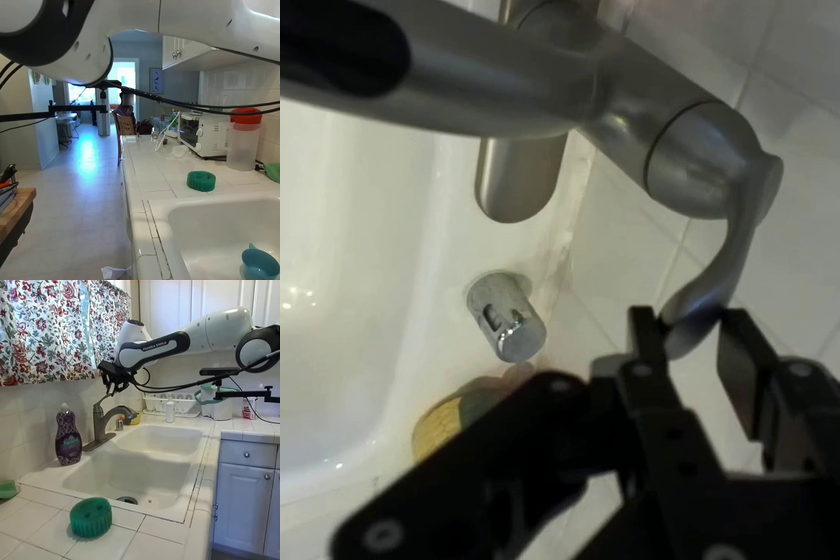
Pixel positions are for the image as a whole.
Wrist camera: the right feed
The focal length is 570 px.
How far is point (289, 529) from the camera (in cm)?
53.6
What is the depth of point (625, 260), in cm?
41.5
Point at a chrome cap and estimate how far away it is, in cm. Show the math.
Position in the image: (506, 318)
Edges: (481, 277), (531, 356)
Apparent size = sqrt((531 - 481)**2 + (356 - 277)**2) = 93 px
Actual size ~ 7.6 cm
Depth = focal length * actual size / apparent size = 570 * 7.6 / 93 = 46.6 cm
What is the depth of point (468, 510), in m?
0.087
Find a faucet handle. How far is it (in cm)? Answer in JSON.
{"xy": [738, 241], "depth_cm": 19.3}
